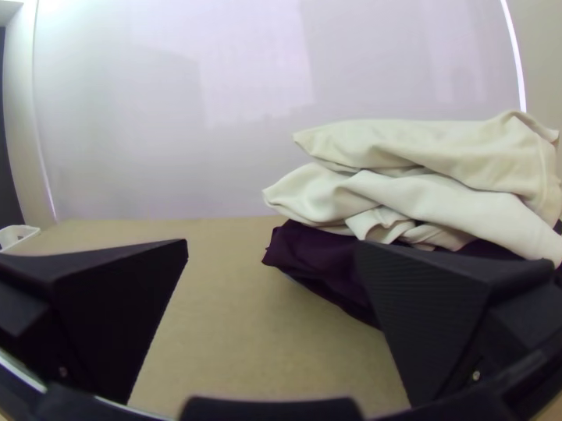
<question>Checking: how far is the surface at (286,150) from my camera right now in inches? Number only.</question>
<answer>25.9</answer>
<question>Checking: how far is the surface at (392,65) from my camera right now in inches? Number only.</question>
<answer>21.1</answer>
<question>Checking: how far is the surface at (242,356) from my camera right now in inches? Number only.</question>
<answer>9.0</answer>
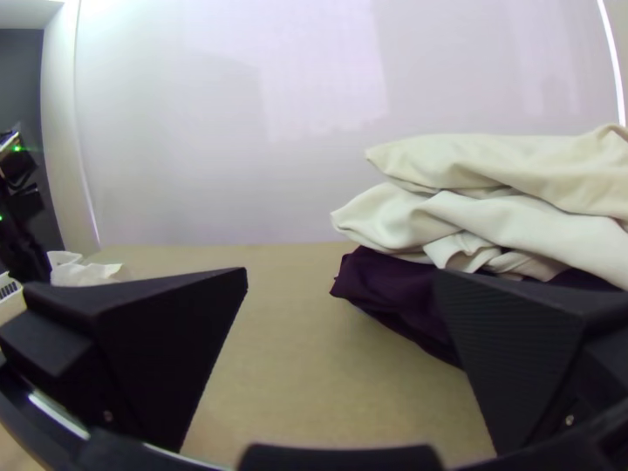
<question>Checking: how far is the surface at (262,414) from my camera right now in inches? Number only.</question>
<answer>8.6</answer>
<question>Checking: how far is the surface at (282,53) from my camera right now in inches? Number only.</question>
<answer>23.9</answer>
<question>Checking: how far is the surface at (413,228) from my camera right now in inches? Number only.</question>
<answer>9.2</answer>
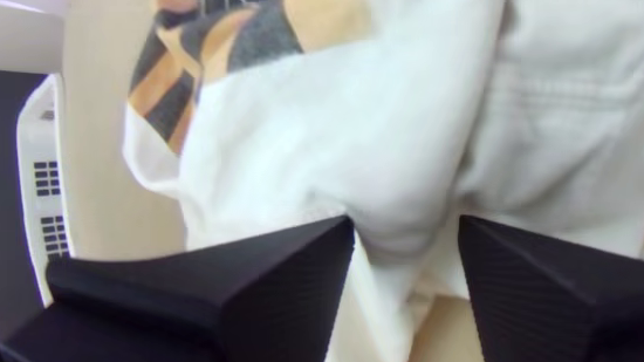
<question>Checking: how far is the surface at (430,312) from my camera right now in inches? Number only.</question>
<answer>8.2</answer>
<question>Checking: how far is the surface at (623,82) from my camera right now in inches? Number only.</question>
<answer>3.2</answer>
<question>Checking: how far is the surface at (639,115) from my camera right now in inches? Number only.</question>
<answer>3.2</answer>
